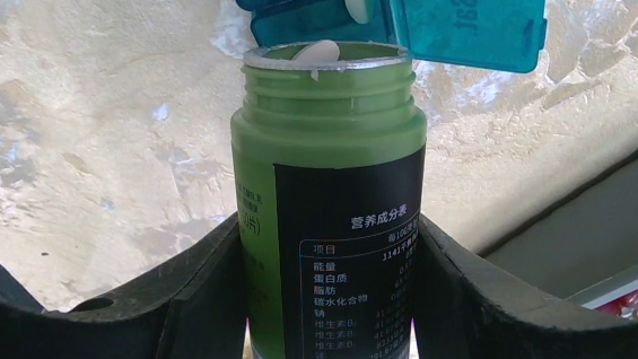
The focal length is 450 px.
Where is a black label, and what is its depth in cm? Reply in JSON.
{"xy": [347, 220], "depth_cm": 9.8}
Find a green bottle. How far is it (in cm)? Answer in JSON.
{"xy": [330, 136], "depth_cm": 9.1}
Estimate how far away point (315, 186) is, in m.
0.094
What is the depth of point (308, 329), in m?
0.108
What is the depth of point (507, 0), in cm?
10.6
